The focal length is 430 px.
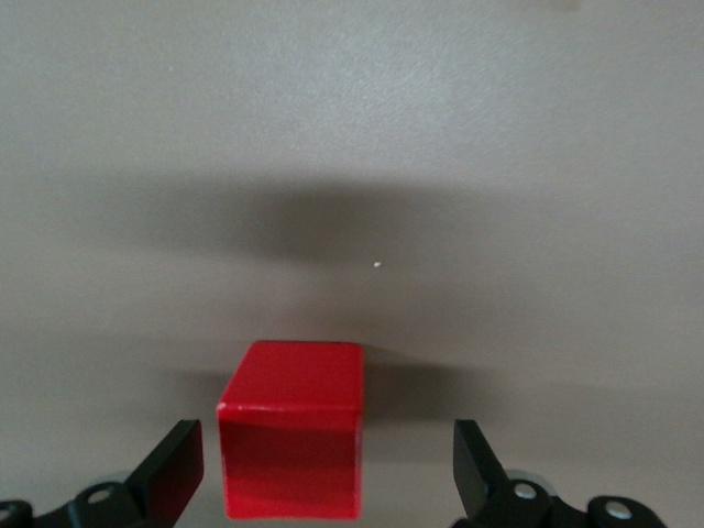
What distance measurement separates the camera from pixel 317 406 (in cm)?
14.4

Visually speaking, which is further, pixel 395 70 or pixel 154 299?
pixel 154 299

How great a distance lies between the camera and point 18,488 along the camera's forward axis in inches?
8.20

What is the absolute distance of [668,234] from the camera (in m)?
0.174

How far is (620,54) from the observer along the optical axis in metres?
0.156

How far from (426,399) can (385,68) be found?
5.55 inches

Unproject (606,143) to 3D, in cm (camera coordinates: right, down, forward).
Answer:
(9.8, -4.9, 16.5)

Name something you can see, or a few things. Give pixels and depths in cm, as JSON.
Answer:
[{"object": "red block", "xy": [292, 427], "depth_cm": 14.4}]

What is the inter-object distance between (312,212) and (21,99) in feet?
0.388

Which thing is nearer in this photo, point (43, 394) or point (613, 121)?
point (613, 121)

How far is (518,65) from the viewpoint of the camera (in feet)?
0.516

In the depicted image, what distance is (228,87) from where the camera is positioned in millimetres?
160

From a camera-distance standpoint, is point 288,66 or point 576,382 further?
point 576,382

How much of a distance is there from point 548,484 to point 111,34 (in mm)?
270

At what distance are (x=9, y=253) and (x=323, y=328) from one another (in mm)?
135

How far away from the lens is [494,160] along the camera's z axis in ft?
0.546

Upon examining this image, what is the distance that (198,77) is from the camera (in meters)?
0.159

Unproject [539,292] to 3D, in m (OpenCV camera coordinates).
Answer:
(0.078, 0.010, 0.181)
